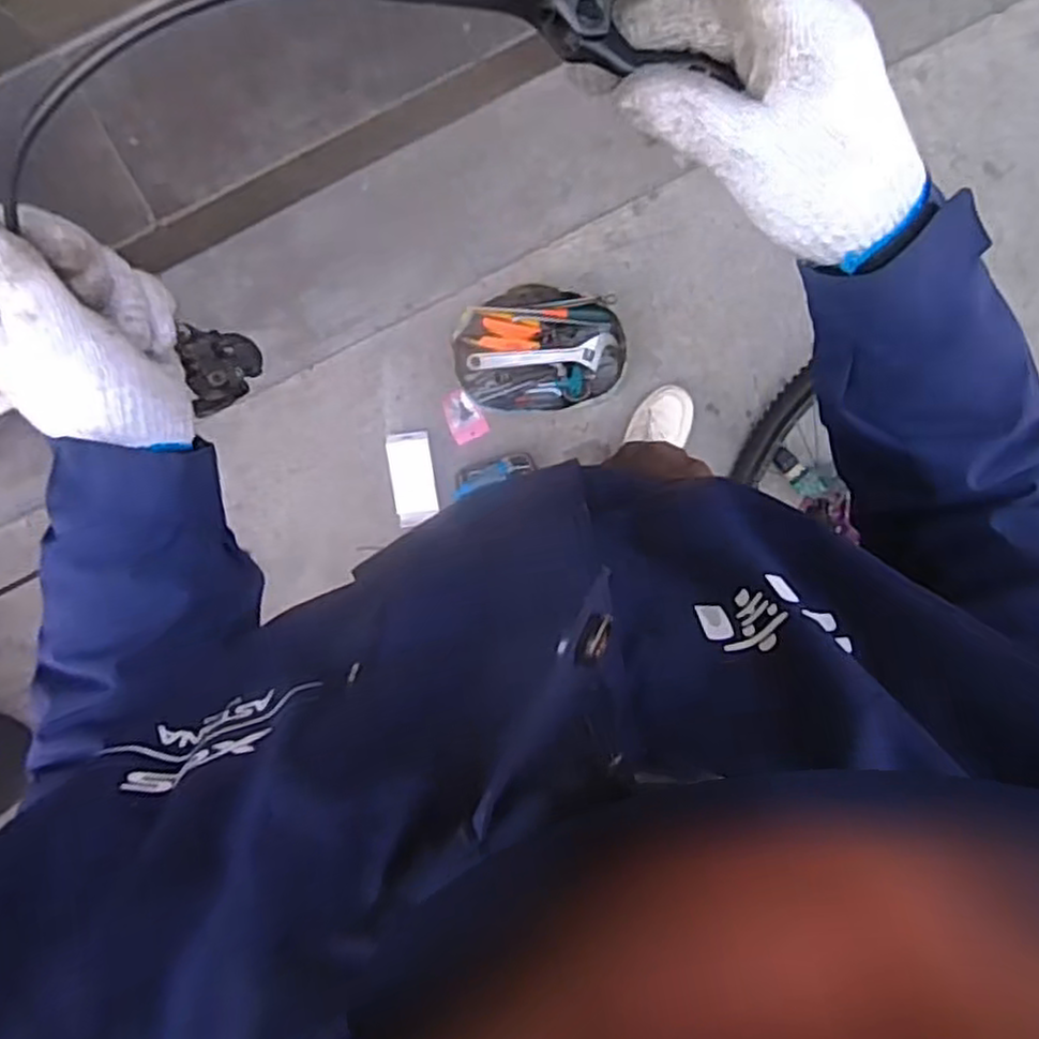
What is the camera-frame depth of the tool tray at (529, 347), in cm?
141.6
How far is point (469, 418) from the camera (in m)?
1.444
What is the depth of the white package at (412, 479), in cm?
144.8
